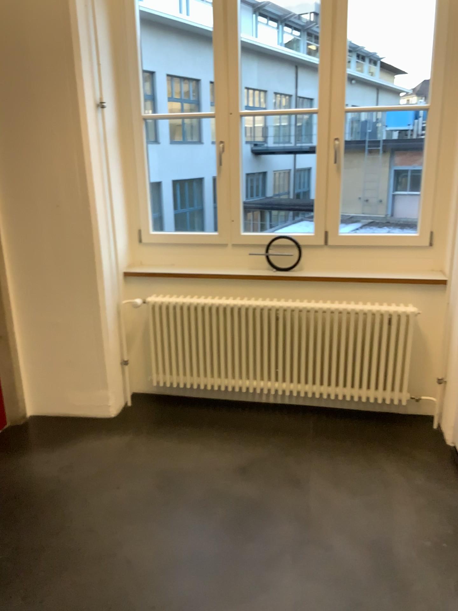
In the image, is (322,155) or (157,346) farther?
(157,346)

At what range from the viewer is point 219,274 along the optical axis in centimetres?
325

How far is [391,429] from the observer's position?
305 cm

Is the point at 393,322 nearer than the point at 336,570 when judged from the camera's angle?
No

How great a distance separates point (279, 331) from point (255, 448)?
0.70 metres

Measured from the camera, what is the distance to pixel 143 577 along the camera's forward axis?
202cm

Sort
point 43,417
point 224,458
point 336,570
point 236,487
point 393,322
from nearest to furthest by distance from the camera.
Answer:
point 336,570 < point 236,487 < point 224,458 < point 393,322 < point 43,417

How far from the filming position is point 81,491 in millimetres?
2539

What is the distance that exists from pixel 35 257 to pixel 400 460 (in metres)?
2.34

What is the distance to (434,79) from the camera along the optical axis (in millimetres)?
2934

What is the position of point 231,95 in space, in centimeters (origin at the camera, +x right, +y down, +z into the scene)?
(2, -120, 302)

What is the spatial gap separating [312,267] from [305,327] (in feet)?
1.29

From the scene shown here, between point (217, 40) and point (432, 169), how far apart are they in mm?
1470

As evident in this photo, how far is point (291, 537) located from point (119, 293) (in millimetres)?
1872

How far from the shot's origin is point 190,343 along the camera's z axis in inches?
127

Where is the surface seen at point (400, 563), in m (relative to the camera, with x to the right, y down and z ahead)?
(0.70, 1.07, 2.07)

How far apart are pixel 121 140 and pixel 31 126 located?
58 centimetres

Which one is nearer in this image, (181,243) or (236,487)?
(236,487)

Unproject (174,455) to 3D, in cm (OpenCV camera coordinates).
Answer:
(-30, 87, 283)

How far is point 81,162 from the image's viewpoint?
283 centimetres

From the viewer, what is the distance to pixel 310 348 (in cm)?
312

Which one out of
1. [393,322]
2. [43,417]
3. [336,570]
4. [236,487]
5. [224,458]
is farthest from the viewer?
[43,417]

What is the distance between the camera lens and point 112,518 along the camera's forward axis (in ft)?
7.72
